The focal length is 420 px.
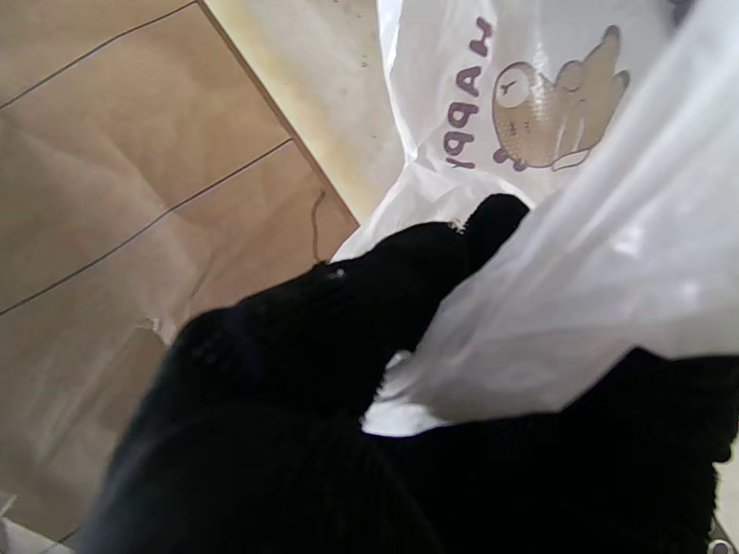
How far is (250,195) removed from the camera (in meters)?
0.483

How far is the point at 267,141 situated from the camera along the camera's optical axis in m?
0.495

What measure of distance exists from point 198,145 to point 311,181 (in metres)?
0.136

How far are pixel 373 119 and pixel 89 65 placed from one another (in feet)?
1.125

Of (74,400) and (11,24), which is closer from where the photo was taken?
(74,400)

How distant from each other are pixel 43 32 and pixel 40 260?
28.5 cm

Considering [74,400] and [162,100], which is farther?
[162,100]

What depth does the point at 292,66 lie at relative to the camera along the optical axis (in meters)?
0.513

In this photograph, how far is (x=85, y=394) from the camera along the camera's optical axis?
45.1 cm

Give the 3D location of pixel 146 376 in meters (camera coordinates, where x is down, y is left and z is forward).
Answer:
(0.103, 0.228, 0.452)

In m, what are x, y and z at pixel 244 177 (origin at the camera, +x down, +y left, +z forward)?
(-0.111, 0.138, 0.487)

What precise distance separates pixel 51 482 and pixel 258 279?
0.283 meters

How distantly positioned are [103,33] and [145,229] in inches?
10.12

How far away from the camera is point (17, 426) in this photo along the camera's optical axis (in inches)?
17.62

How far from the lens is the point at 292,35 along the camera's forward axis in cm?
52.1

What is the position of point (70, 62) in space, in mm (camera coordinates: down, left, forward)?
(-253, 352, 529)

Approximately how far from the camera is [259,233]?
0.474m

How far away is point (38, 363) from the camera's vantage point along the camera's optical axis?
0.459m

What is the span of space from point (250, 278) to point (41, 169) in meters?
0.270

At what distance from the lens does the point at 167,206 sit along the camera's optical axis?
0.485 metres

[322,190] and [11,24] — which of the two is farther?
[11,24]
